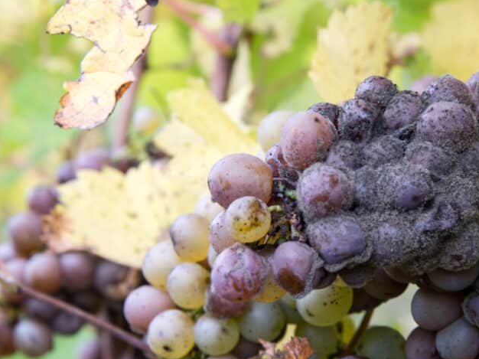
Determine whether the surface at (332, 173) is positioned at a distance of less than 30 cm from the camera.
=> Yes
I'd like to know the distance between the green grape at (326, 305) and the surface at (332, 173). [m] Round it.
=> 0.05 m
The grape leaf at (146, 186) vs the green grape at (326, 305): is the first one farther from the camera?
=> Yes
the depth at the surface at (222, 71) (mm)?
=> 477 mm
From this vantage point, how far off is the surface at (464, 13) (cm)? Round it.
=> 42 cm
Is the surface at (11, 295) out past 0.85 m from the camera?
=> No
